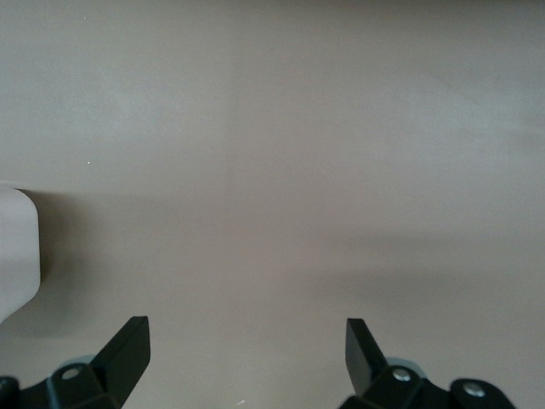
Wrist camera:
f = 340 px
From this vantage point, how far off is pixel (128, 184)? Roughly 544 mm
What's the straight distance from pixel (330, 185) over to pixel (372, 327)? Roughly 268 mm
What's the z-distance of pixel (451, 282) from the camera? Roughly 586 mm
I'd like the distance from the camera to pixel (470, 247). Roughly 578 mm
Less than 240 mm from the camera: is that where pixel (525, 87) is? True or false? False
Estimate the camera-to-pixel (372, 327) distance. Roughly 594 mm
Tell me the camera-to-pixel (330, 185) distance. Roughly 554 mm
